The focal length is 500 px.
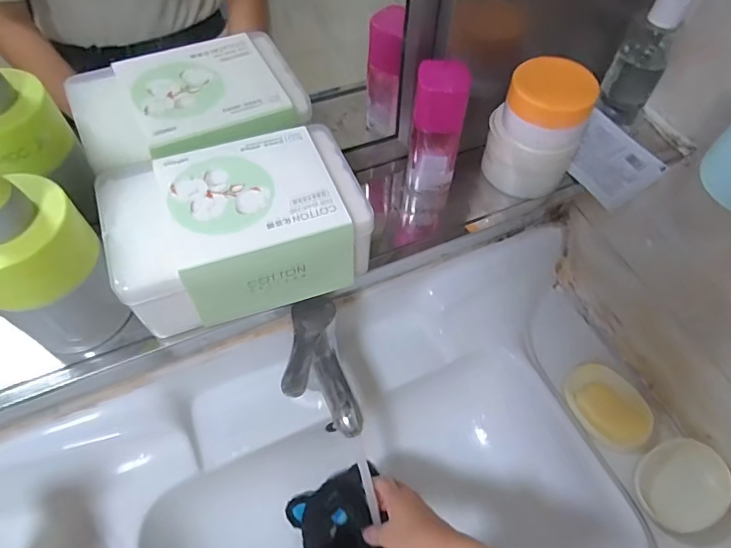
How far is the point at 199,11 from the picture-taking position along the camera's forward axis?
805 mm

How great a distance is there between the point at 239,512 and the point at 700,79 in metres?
0.691

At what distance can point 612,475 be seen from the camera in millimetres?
587

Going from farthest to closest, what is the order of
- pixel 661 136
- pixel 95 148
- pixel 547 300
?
pixel 547 300 > pixel 661 136 > pixel 95 148

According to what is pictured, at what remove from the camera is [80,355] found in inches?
14.83

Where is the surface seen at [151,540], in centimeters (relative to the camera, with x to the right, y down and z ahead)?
(-22.6, 28.3, 52.5)

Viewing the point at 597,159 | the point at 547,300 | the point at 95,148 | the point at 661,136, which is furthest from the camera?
the point at 547,300

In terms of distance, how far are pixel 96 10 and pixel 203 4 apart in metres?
0.158

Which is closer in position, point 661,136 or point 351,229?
point 351,229

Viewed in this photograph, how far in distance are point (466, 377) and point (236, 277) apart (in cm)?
43.8

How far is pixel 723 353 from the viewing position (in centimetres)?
54.5

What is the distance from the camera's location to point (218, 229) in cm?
32.9

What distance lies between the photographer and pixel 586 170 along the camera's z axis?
0.466m

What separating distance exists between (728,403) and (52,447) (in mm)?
758

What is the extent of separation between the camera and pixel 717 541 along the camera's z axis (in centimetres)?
58.0

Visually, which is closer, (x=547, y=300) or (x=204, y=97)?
(x=204, y=97)

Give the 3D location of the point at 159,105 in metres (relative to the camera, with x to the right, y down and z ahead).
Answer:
(-0.159, -0.130, 0.397)

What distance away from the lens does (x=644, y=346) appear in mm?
658

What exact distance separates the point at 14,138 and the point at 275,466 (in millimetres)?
467

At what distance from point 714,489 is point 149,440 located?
676mm

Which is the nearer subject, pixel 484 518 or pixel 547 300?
pixel 484 518

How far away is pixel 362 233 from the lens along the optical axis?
351mm

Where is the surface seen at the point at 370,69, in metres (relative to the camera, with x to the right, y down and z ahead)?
(0.006, -0.185, 0.457)
